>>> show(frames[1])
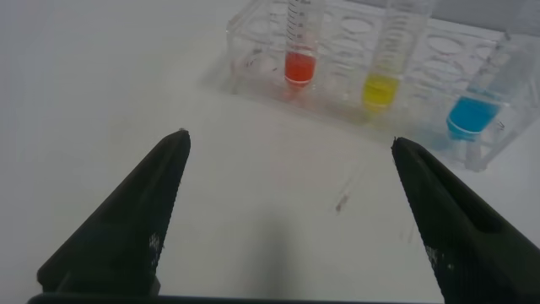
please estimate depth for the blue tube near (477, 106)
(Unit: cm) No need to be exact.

21 cm

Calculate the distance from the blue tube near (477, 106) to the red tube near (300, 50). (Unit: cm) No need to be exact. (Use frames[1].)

14 cm

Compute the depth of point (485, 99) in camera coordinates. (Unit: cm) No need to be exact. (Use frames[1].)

20 cm

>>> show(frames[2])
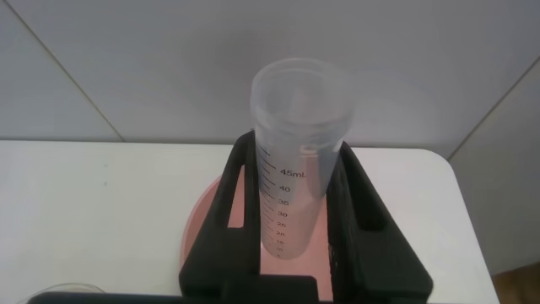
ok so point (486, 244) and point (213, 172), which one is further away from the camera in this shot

Point (486, 244)

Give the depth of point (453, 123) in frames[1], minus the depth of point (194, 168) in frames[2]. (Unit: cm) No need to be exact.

-9 cm

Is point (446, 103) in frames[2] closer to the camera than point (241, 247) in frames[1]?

No

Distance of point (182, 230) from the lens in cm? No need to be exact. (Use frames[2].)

27 cm

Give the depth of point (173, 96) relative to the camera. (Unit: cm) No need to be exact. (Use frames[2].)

27 cm

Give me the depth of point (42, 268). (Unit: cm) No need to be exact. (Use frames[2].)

26 cm

